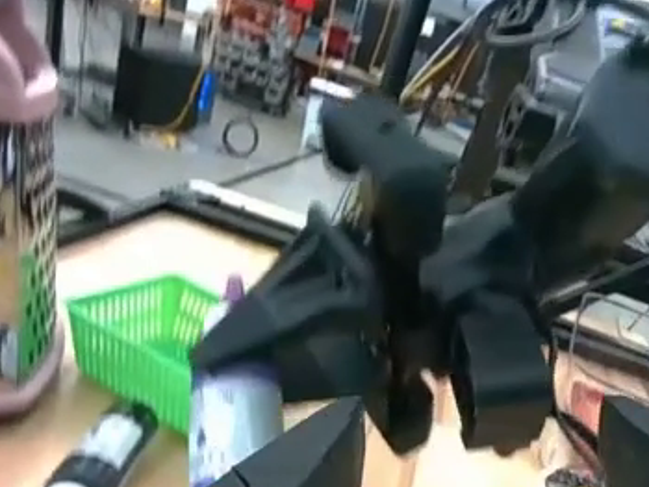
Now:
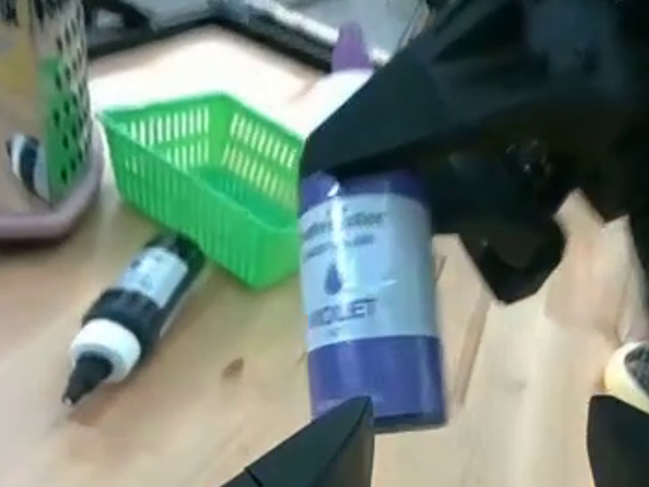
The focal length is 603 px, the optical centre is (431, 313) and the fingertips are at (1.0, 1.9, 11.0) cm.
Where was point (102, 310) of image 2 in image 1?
[64, 474]
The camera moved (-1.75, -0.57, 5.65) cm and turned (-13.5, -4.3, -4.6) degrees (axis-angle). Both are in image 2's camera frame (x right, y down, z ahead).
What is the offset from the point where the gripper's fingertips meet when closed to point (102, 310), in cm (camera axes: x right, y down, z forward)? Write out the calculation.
Match in image 1: (64, 474)
Lens distortion: small, but there's too little parallax to triangulate reliably
Depth ≈ 27.8 cm
Right of the camera = (x - centre x) * depth / focal length = (102 - 431) * 27.8 / 603 = -15.2 cm
Down from the camera = (y - centre y) * depth / focal length = (310 - 313) * 27.8 / 603 = -0.1 cm
From the fingertips = (right, down, depth) - fingertips = (-15.2, -0.1, 27.8) - (1.0, 1.9, 11.0) = (-16.2, -2.0, 16.8) cm
Is that point where the fingertips would close? no
